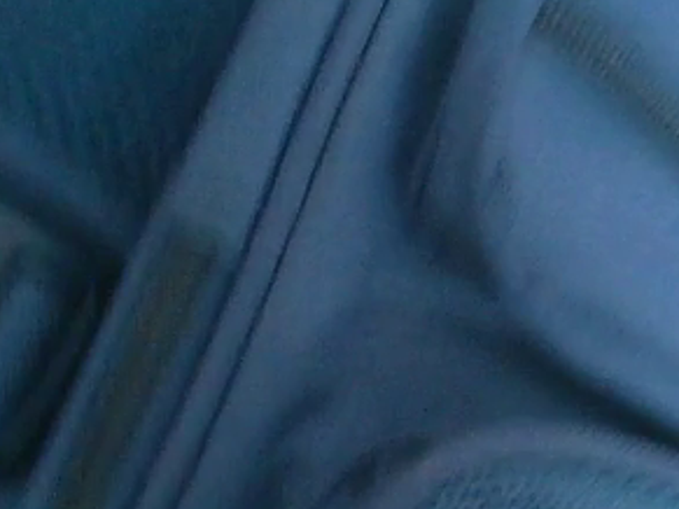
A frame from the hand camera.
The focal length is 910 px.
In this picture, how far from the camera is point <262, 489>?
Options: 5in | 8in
5in

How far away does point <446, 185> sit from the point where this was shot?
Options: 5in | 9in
5in

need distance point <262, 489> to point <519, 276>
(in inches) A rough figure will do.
2in

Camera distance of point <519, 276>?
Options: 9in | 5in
5in

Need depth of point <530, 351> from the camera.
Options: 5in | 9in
5in

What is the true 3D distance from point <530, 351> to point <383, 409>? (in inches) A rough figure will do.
1in

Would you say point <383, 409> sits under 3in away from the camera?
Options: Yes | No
No

